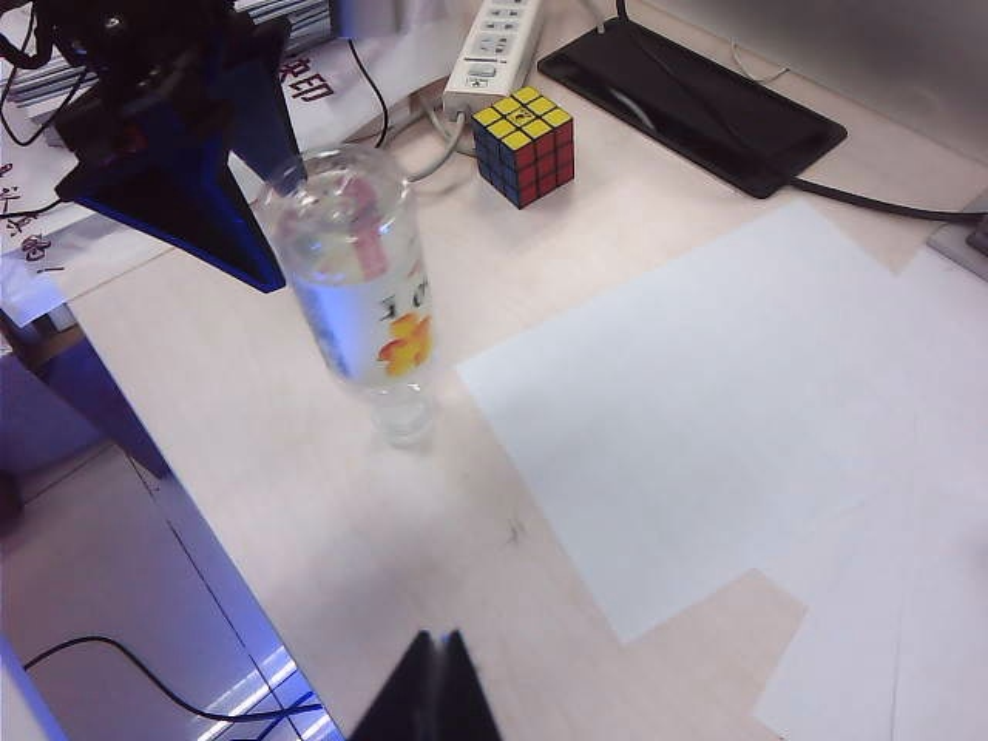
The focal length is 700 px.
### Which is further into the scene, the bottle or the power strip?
the power strip

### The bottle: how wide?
6.1 centimetres

